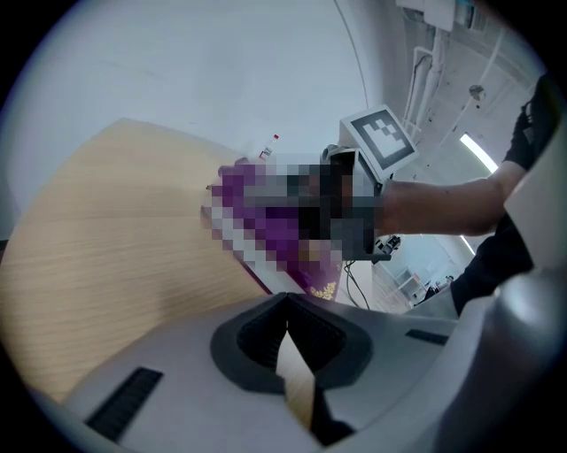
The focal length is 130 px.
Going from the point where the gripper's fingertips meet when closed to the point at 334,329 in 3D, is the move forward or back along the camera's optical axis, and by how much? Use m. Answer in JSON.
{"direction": "back", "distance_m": 0.056}

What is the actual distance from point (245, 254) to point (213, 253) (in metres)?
0.04

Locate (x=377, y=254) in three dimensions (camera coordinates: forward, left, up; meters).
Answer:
(0.130, -0.107, -0.032)

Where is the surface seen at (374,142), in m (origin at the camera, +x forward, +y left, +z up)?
(0.094, -0.082, 0.074)

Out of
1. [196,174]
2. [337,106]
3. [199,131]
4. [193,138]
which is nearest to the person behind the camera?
[196,174]

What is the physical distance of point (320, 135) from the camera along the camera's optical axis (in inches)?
49.21

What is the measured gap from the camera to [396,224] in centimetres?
13.1

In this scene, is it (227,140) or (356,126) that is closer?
(356,126)

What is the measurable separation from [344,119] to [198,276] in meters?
0.20

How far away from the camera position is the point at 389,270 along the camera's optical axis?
3618 millimetres

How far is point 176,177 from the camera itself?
0.714 ft

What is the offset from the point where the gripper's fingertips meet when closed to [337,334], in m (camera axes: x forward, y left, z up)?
(-0.059, -0.018, 0.000)

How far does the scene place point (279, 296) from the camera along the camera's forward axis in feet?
0.32

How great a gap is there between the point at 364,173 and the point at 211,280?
0.576 feet

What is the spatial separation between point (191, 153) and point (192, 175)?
7.62 inches

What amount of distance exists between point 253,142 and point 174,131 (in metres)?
0.55

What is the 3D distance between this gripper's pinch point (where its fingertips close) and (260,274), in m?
0.05

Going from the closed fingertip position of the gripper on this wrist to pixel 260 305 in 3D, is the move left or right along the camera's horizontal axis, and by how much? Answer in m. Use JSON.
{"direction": "left", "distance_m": 0.022}

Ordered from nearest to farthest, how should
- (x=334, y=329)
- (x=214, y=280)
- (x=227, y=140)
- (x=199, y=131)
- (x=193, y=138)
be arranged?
(x=334, y=329) → (x=214, y=280) → (x=193, y=138) → (x=199, y=131) → (x=227, y=140)

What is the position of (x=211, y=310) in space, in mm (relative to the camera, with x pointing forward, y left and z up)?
(97, 62, -74)

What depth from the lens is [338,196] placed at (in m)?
0.12

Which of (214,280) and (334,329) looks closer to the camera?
(334,329)

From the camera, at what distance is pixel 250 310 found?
2.86 inches

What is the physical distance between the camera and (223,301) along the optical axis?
0.11 metres

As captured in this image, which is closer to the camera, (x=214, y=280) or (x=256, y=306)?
(x=256, y=306)

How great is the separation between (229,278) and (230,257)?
0.03 metres

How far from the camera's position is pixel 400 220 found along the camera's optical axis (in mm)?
127
